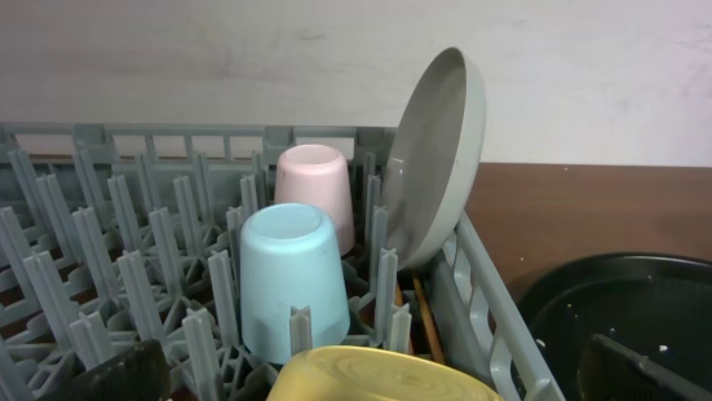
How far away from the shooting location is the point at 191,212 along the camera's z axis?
364mm

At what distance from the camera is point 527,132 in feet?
2.043

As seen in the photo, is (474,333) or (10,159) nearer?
(474,333)

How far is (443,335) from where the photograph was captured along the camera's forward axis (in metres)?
0.299

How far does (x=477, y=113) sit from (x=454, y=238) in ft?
0.315

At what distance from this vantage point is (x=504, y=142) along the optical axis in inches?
24.84

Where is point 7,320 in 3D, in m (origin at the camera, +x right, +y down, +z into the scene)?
(-0.261, 0.090, 0.323)

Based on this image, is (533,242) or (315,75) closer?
(533,242)

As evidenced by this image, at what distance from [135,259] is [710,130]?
30.95 inches

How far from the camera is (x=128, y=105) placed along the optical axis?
59.7 cm

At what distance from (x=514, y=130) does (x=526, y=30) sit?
0.139 metres

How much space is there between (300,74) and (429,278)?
1.175ft

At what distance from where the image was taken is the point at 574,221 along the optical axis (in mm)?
491

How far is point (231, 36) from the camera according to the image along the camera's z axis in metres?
0.554

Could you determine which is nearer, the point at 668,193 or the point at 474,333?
the point at 474,333

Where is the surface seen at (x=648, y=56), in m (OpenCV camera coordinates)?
(0.410, -0.202, 0.568)

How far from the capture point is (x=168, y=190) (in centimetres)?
44.3

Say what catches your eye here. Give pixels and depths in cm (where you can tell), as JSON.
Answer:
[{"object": "plate", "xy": [436, 153]}, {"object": "wooden chopstick", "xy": [428, 325], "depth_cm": 30.7}, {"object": "bowl", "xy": [376, 391]}]
